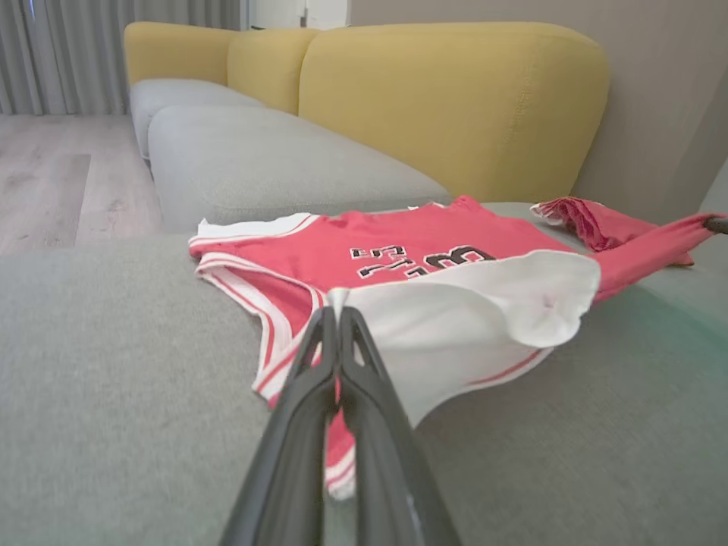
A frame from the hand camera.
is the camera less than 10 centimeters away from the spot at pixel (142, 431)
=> no
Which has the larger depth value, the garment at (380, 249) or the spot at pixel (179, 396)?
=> garment at (380, 249)
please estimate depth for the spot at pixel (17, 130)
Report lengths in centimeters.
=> 216.1
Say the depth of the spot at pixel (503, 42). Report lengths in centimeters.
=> 77.3
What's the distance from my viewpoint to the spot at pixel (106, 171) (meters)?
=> 1.638
